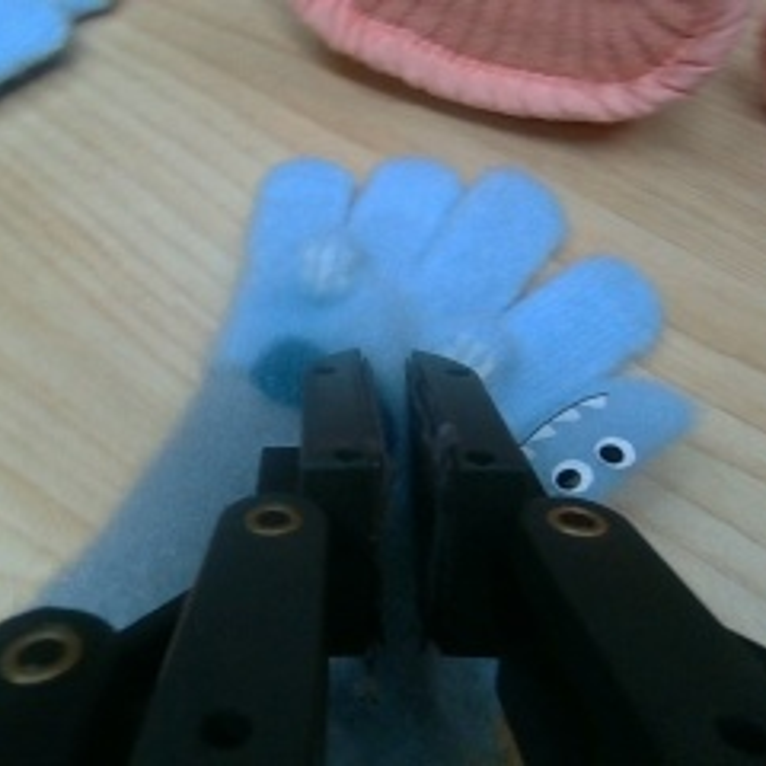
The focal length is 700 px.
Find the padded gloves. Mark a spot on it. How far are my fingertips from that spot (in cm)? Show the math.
Where the fingertips would meet: at (369, 422), depth ~ 11.2 cm
Padded gloves: at (598, 49), depth ~ 13.8 cm
Forward = object depth - fingertip depth = 13.8 - 11.2 = 2.6 cm
Right of the fingertips ~ 4.8 cm
Down from the fingertips ~ -7.3 cm
Total distance = sqrt(forward**2 + right**2 + down**2) = sqrt(2.6**2 + 4.8**2 + (-7.3)**2) = 9.1 cm
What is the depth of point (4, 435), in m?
0.117
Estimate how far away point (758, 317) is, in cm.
13.1
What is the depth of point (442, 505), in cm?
7.4
